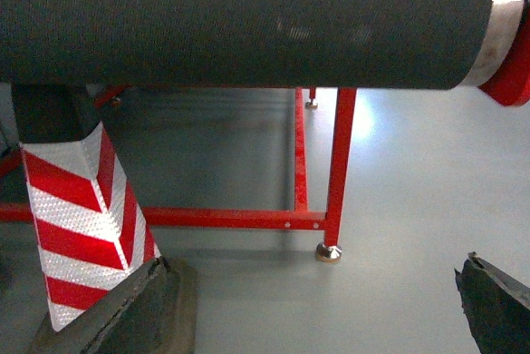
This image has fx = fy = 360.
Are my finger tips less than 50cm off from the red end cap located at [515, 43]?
yes
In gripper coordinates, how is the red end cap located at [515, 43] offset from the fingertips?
right 14.0cm, up 3.4cm, forward 16.9cm
